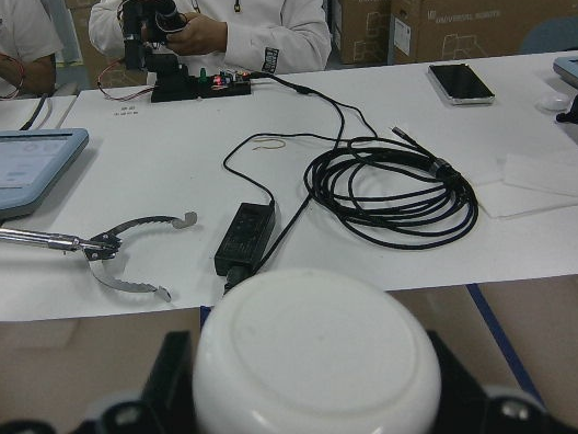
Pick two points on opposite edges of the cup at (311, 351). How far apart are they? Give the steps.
Real span ≈ 5.9 cm
Endpoints: (197, 351), (435, 351)
Apparent span = 435 - 197 = 238 px
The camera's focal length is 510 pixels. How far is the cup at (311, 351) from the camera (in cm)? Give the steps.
Depth = focal length × real span / apparent span = 510 × 5.9 / 238 = 12.6 cm
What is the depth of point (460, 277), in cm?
56.5
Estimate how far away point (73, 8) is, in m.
2.611
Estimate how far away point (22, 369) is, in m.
0.411
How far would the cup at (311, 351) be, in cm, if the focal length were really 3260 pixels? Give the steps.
Depth = focal length × real span / apparent span = 3260 × 5.9 / 238 = 80.8 cm
